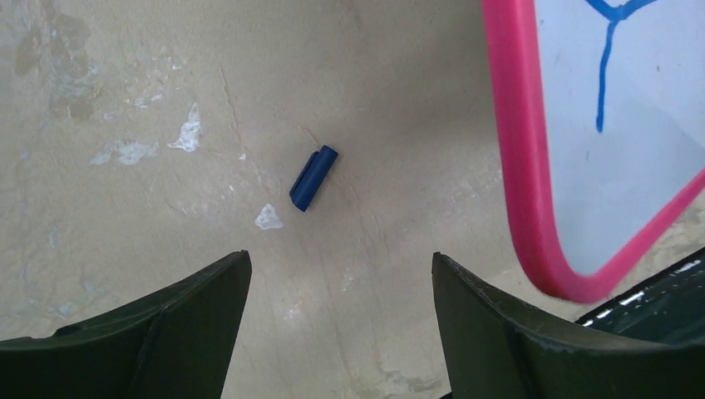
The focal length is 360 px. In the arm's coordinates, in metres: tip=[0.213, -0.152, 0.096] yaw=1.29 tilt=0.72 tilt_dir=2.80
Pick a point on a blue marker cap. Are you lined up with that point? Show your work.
Blue marker cap: pixel (309, 180)
Where the gripper would land, going straight down: (337, 223)
Gap right in the image ≈ -0.017 m
Gap up in the image ≈ 0.029 m
Image right, in the arm's axes = (cos(yaw), sin(yaw)) = (cos(1.29), sin(1.29)) = (0.277, 0.961)
Image up, in the arm's axes = (-sin(yaw), cos(yaw)) = (-0.961, 0.277)
Move = gap right × image right + gap up × image up = -0.017 × (0.277, 0.961) + 0.029 × (-0.961, 0.277) = (-0.033, -0.008) m
Goal = tip + move = (0.213, -0.152) + (-0.033, -0.008) = (0.180, -0.160) m
Distance to move = √((-0.033)² + (-0.008)²) = 0.034 m
Lined up (within 0.02 m)? 0.034 ≥ 0.02, so no
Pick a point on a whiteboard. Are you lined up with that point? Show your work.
Whiteboard: pixel (605, 57)
Where the gripper would land, going straight down: (337, 223)
Gap right in the image ≈ 0.053 m
Gap up in the image ≈ 0.063 m
Image right, in the arm's axes = (cos(yaw), sin(yaw)) = (cos(1.29), sin(1.29)) = (0.277, 0.961)
Image up, in the arm's axes = (-sin(yaw), cos(yaw)) = (-0.961, 0.277)
Move = gap right × image right + gap up × image up = 0.053 × (0.277, 0.961) + 0.063 × (-0.961, 0.277) = (-0.046, 0.068) m
Goal = tip + move = (0.213, -0.152) + (-0.046, 0.068) = (0.167, -0.084) m
Distance to move = √((-0.046)² + 0.068²) = 0.082 m
Lined up (within 0.02 m)? 0.082 ≥ 0.02, so no
